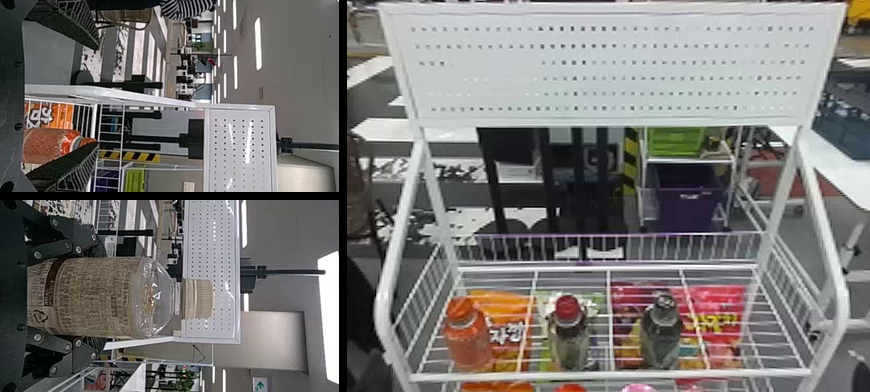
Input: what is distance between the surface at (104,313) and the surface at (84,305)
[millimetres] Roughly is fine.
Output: 14 mm
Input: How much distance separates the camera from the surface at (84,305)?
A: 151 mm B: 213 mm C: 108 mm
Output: C
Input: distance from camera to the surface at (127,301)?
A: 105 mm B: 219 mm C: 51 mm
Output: A
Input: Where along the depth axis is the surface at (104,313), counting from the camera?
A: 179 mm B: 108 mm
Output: B
